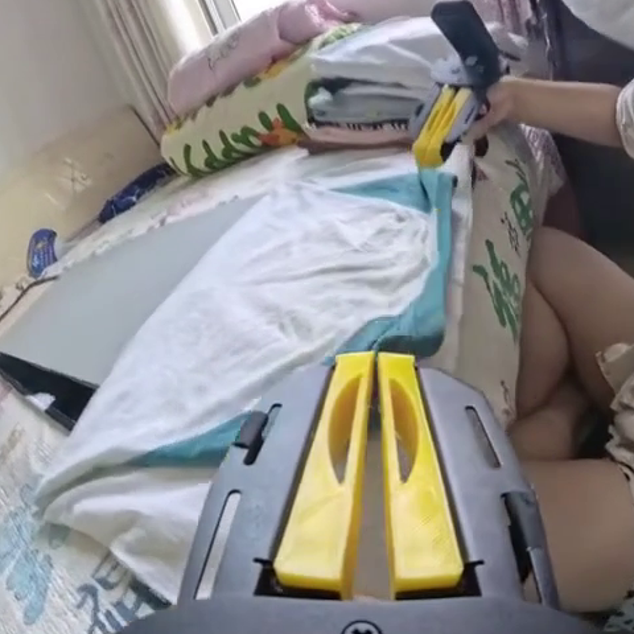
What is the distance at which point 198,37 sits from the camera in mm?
3476

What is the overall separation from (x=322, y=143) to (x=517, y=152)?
2.936 feet

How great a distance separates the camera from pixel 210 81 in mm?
2640

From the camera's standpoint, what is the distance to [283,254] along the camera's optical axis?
83.9 cm

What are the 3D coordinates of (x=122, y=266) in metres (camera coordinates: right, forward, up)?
(-0.906, 1.626, 0.241)

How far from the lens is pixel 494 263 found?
820 millimetres

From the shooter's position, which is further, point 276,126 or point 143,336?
point 276,126

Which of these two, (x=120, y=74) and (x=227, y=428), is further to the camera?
(x=120, y=74)

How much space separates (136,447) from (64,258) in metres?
3.711

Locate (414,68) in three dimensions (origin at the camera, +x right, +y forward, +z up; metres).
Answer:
(0.330, 1.206, 0.945)

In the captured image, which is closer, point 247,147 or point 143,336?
point 143,336

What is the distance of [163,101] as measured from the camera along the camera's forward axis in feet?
12.944

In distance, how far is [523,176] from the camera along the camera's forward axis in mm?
1153

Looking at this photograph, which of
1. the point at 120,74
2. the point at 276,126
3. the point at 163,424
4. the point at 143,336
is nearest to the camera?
the point at 163,424

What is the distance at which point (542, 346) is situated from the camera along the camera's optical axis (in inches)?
42.45

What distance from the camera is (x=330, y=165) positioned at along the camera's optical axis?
1479mm

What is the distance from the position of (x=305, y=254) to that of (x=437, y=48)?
3.456ft

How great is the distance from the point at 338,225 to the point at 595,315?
916 millimetres

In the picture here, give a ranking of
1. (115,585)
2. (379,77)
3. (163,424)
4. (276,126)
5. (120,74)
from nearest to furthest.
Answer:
(115,585) → (163,424) → (379,77) → (276,126) → (120,74)

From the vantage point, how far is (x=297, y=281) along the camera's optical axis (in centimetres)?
72.1

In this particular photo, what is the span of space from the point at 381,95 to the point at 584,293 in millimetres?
1100

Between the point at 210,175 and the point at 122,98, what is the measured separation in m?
2.955

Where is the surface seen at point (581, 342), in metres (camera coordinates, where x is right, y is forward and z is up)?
(0.899, 1.066, -0.077)
